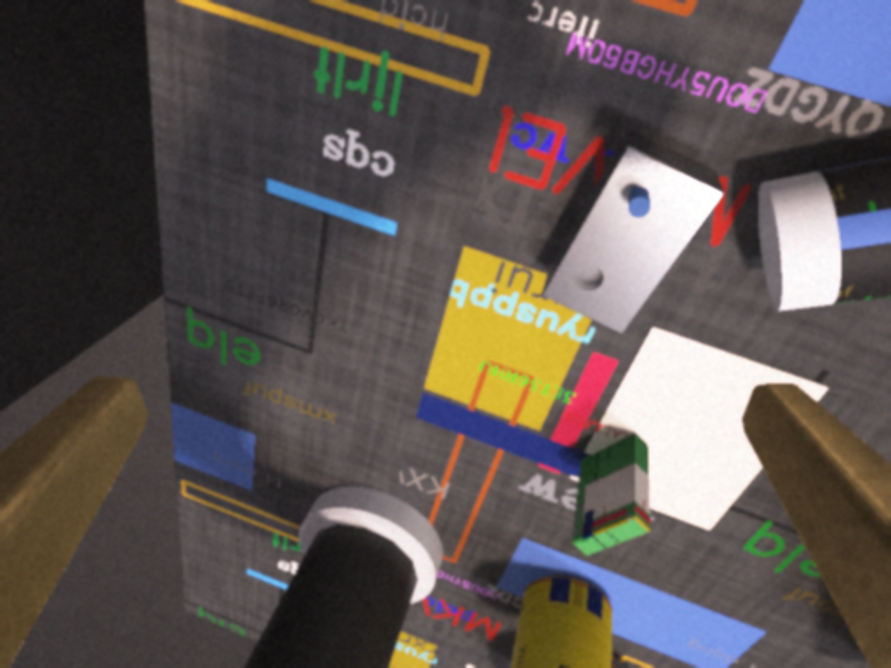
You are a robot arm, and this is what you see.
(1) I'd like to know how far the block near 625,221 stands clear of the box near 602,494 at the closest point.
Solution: ~69 mm
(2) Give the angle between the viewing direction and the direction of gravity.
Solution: ~36 deg
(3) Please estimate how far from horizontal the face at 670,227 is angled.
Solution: ~0 deg
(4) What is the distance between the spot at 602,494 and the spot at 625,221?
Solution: ~126 mm
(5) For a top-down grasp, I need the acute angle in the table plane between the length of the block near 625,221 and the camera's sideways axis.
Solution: ~69 deg
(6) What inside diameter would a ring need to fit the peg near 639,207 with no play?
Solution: ~7 mm
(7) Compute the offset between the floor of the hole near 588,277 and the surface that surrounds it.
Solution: ~5 mm
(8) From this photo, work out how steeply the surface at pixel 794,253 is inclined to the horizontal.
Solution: ~18 deg
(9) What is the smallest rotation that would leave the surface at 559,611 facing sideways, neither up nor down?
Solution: ~0 deg
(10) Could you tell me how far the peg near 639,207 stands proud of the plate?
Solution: ~11 mm
